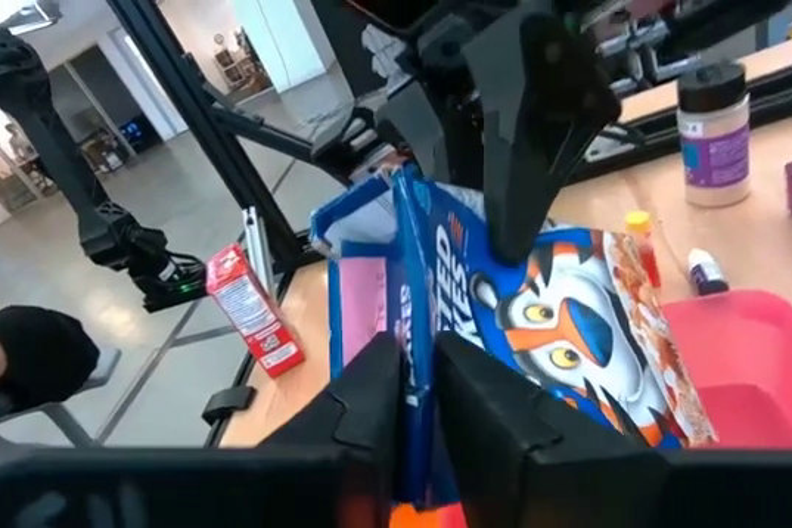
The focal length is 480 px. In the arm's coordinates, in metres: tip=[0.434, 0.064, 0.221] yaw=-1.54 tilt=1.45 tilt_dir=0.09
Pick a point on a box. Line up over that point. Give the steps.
Box: at (409, 316)
Spot straight below the gripper: (413, 348)
Gap right in the picture ≈ 0.004 m
Gap up in the picture ≈ -0.008 m, ignoring height (the point only appears above the landing spot because of the viewpoint)
Picture right, in the arm's axes = (cos(yaw), sin(yaw)) = (cos(-1.54), sin(-1.54)) = (0.031, -1.000)
Picture up, in the arm's axes = (-sin(yaw), cos(yaw)) = (1.000, 0.031)
Move = gap right * picture right + gap up * picture up = 0.004 * (0.031, -1.000) + (-0.008) * (1.000, 0.031) = (-0.008, -0.004) m
New position = tip + move = (0.434, 0.064) + (-0.008, -0.004) = (0.426, 0.060) m
Length of the move = sqrt((-0.008)^2 + (-0.004)^2) = 0.009 m
Already lined up (within 0.02 m)? 0.009 < 0.02, so yes
